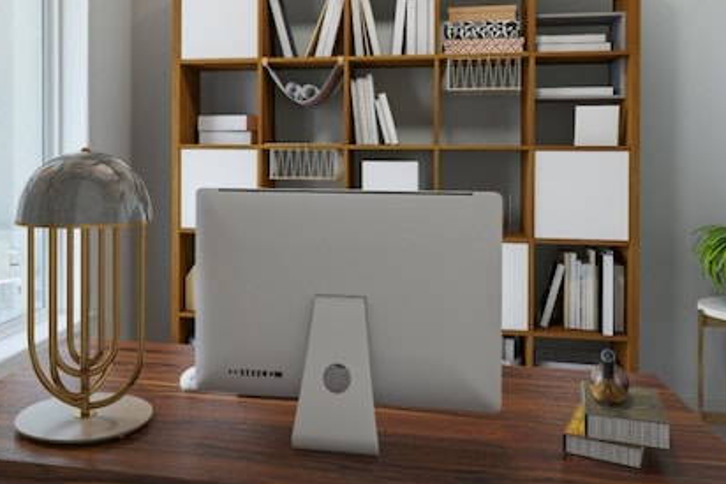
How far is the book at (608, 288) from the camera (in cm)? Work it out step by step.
Endpoints: (608, 250), (607, 336)
Real span ≈ 33.9 cm
Span in pixels = √((608 - 607)² + (336 - 250)²) = 86 px
Focal length ≈ 810 px
Distance from the camera = focal length · real span / span in pixels = 810 · 33.9 / 86 = 319.3 cm
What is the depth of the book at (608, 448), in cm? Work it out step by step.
Endpoints: (573, 410), (641, 467)
Real span ≈ 16.0 cm
Span in pixels = √((641 - 573)² + (467 - 410)²) = 89 px
Distance from the camera = focal length · real span / span in pixels = 810 · 16.0 / 89 = 145.6 cm
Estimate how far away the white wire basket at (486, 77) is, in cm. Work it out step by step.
Endpoints: (443, 76), (521, 74)
Real span ≈ 32.7 cm
Span in pixels = √((521 - 443)² + (76 - 74)²) = 78 px
Distance from the camera = focal length · real span / span in pixels = 810 · 32.7 / 78 = 339.6 cm
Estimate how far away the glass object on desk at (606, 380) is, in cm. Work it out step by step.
Endpoints: (608, 346), (608, 406)
Real span ≈ 10.9 cm
Span in pixels = 406 - 346 = 60 px
Distance from the camera = focal length · real span / span in pixels = 810 · 10.9 / 60 = 147.2 cm
